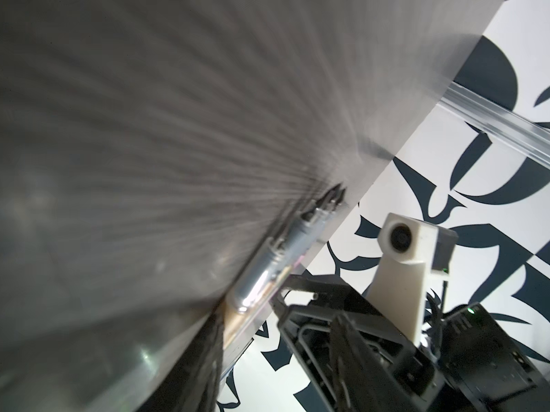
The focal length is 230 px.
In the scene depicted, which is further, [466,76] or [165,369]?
[466,76]

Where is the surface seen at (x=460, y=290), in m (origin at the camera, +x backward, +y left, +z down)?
(-0.472, -0.376, 0.160)

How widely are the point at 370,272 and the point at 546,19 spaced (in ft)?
1.484

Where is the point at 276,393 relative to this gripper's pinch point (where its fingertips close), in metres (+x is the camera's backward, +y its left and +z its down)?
(-0.546, -0.004, 0.427)

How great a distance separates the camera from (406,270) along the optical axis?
0.179 metres

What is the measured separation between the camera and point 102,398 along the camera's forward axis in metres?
0.066

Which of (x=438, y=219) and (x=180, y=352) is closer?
(x=180, y=352)

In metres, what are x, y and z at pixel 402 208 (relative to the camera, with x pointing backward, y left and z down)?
(-0.508, -0.281, 0.005)

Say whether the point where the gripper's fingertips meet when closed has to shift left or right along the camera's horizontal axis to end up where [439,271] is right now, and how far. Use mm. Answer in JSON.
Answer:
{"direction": "right", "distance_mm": 125}

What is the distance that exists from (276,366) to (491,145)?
27.30 inches

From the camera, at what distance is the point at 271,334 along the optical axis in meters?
0.644

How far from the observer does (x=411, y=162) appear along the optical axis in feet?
1.631

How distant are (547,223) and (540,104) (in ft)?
0.675

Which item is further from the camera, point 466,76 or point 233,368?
point 233,368

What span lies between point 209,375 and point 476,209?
571mm

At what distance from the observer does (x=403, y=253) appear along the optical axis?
17.8 cm

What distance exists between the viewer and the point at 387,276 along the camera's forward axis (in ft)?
0.633

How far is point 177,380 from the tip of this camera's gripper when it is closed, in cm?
4.2

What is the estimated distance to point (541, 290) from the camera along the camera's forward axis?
424 mm

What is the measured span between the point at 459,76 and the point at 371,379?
0.535 metres

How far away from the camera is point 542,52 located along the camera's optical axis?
0.284m

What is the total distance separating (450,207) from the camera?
18.69 inches

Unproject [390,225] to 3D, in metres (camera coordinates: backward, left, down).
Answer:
(-0.196, -0.098, 0.015)

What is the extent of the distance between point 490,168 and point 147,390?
606 mm

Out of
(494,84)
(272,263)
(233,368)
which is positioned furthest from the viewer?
(233,368)

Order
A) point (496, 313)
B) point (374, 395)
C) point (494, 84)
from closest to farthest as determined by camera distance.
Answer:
point (374, 395) < point (494, 84) < point (496, 313)

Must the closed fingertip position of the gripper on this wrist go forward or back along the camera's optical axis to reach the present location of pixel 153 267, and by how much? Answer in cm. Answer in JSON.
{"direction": "back", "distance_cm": 5.4}
